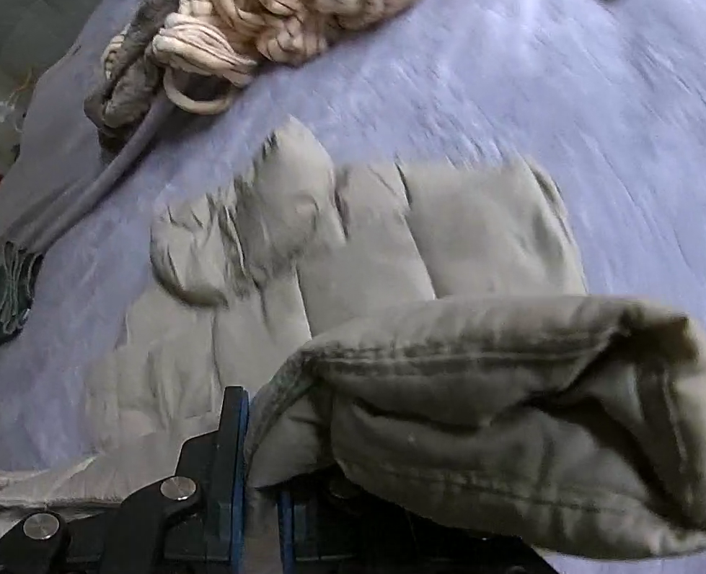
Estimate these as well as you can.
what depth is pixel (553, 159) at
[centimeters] 29.8 cm.
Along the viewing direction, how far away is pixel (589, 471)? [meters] 0.054 m.
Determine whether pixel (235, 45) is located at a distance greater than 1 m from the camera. No.
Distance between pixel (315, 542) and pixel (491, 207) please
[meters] 0.264 m.
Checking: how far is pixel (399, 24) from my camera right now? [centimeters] 43.5 cm.
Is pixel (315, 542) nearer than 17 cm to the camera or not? Yes.
